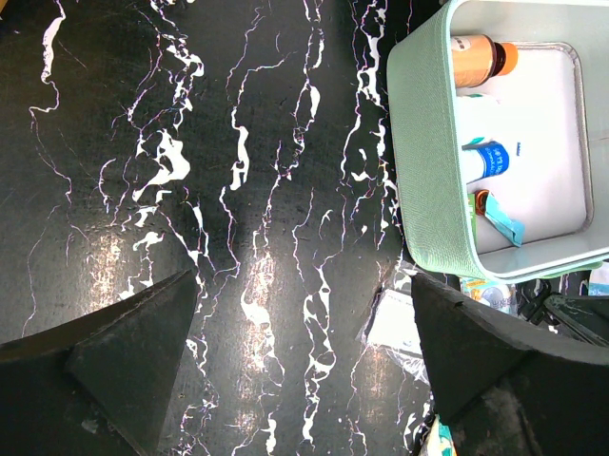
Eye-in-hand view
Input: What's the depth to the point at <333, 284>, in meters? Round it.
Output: Its depth is about 0.33 m.
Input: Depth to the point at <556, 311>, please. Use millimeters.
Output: About 357 mm.
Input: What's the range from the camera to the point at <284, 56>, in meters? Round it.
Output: The camera is 0.31 m from the point at <284, 56>.
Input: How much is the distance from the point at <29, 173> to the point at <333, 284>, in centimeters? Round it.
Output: I'd say 25 cm.
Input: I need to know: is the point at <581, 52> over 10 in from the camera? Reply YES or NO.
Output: YES.
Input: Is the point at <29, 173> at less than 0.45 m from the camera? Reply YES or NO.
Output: YES.
